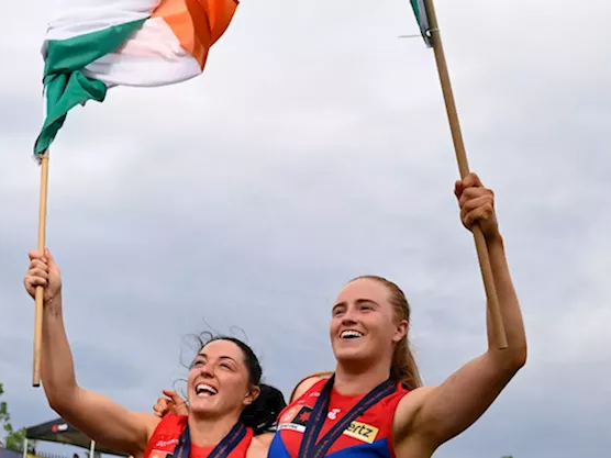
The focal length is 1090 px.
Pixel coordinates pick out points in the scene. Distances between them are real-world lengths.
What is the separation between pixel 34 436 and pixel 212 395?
14.9 meters

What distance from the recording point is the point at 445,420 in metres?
4.32

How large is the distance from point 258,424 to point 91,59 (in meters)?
2.36

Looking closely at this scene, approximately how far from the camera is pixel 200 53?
676cm

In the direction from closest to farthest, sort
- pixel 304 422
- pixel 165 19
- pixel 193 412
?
pixel 304 422, pixel 193 412, pixel 165 19

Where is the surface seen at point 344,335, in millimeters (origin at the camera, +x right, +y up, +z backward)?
(176, -481, -4904)

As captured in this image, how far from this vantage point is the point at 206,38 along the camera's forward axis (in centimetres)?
680

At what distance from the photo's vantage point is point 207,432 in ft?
18.5

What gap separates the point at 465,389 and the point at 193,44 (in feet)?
10.8

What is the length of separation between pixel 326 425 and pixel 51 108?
272cm

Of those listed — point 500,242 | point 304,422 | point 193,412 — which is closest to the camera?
point 500,242

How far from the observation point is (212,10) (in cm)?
670

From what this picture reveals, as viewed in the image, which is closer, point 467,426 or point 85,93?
point 467,426

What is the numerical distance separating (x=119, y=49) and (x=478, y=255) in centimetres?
344

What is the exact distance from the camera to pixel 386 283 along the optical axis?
16.9ft

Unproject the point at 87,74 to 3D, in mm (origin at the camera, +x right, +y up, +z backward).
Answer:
(-1300, 923, -6468)

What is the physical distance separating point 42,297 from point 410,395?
192 centimetres

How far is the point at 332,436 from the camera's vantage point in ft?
15.0

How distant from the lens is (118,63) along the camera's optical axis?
660 centimetres

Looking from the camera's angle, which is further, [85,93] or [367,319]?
[85,93]

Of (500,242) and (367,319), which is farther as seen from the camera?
(367,319)

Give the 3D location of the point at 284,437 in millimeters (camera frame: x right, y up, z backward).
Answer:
(-95, -926, -4820)

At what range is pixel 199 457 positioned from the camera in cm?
548
